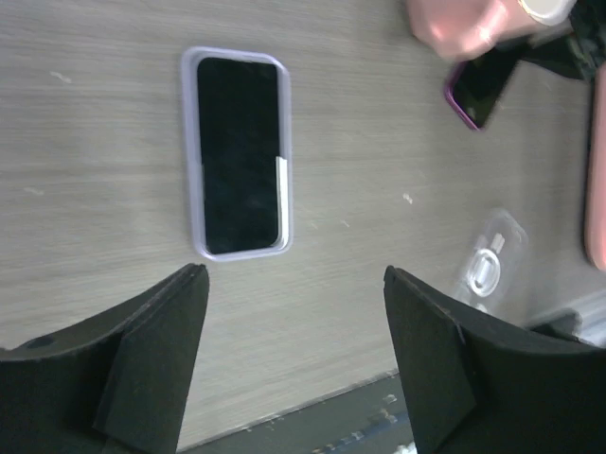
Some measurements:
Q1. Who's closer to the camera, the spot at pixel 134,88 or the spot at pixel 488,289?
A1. The spot at pixel 134,88 is nearer the lens.

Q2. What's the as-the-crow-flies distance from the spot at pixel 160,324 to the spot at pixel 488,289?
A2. I get 0.463 m.

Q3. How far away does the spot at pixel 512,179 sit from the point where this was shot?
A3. Roughly 0.461 m from the viewpoint.

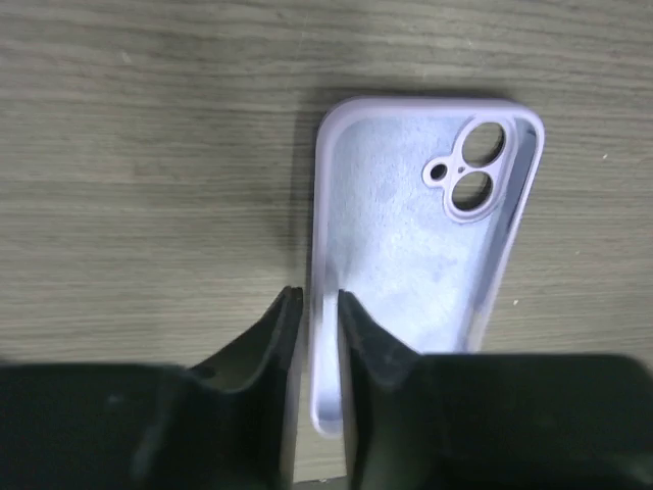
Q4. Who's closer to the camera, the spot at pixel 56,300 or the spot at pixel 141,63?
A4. The spot at pixel 141,63 is nearer the lens.

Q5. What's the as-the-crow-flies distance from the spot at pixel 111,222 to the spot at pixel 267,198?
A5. I get 0.054 m.

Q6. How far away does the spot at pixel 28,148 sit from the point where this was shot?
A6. Roughly 0.118 m from the viewpoint.

